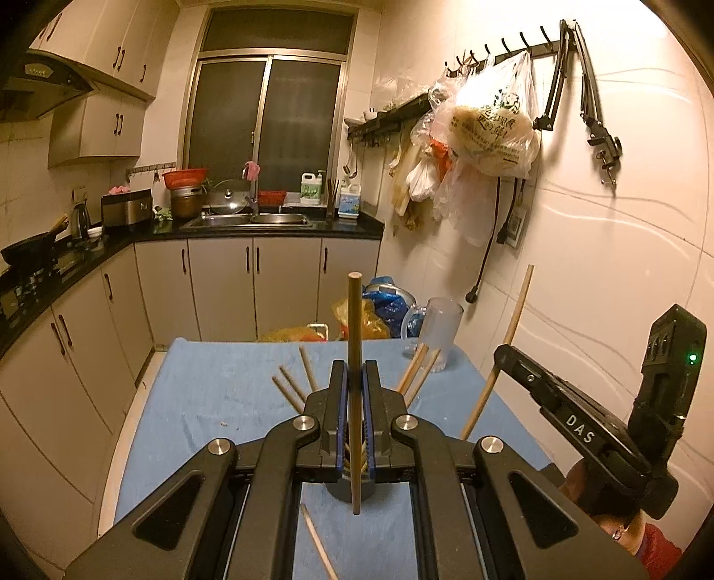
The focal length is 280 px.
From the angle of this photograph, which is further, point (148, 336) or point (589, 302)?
point (148, 336)

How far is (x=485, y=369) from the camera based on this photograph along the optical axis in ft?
2.427

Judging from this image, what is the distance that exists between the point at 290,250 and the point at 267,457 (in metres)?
1.426

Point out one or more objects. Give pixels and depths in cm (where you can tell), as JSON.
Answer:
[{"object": "blue cloth", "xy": [214, 401], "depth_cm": 41.6}, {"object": "loose chopstick", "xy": [318, 541]}]

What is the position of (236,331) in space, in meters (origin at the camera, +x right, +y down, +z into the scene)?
(-0.713, 0.203, 1.538)

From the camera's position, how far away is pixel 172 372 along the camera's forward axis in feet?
1.480

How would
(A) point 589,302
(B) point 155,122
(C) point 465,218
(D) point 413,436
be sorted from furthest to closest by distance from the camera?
(B) point 155,122 → (C) point 465,218 → (A) point 589,302 → (D) point 413,436

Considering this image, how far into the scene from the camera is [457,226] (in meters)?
0.702

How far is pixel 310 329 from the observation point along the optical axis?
105.3cm

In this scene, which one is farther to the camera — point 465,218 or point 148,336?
point 148,336

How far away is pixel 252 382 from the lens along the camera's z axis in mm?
480

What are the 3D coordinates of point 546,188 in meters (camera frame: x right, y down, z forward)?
(0.456, -0.259, 0.501)

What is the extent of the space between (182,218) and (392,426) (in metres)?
1.860

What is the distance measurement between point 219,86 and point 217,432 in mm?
2119

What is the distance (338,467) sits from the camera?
6.7 centimetres

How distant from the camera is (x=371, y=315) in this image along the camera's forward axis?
1.001m

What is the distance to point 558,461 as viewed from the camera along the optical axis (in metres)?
0.428

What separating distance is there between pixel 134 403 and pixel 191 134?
178.4cm
